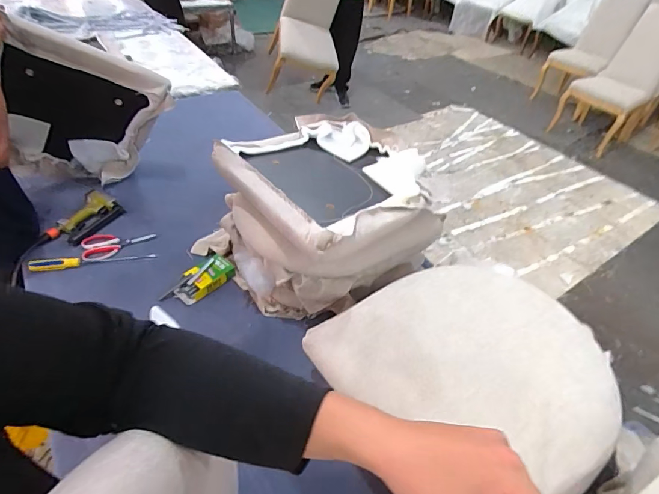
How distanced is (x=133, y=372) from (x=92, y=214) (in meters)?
1.033

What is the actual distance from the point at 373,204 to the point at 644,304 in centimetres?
216.5

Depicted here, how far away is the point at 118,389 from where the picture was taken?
0.355 meters

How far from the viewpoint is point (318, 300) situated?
93.5 centimetres

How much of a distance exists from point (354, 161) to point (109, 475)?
3.022 ft

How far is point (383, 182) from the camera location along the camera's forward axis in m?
1.000

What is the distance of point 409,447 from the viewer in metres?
0.301

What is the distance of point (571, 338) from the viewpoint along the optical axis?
0.722 metres

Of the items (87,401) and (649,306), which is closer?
(87,401)

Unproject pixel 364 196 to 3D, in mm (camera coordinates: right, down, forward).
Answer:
(82, -121, 949)

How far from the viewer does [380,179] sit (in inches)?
39.86

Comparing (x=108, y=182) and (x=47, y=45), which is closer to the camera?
(x=47, y=45)

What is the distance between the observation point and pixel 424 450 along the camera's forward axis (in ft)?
0.978

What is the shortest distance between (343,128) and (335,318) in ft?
1.952

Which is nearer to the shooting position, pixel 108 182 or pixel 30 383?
pixel 30 383

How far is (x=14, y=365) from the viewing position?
332 mm

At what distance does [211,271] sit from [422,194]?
58.1 centimetres

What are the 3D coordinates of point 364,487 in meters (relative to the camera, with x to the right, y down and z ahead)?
(0.064, 0.435, 0.722)

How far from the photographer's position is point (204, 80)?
2316 millimetres

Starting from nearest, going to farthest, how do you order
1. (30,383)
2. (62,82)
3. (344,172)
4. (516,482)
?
(516,482), (30,383), (344,172), (62,82)

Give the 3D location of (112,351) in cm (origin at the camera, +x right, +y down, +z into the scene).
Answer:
(-19.3, 9.3, 35.5)

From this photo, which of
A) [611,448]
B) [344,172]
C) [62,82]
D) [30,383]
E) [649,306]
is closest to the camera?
[30,383]

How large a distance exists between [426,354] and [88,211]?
1078 mm
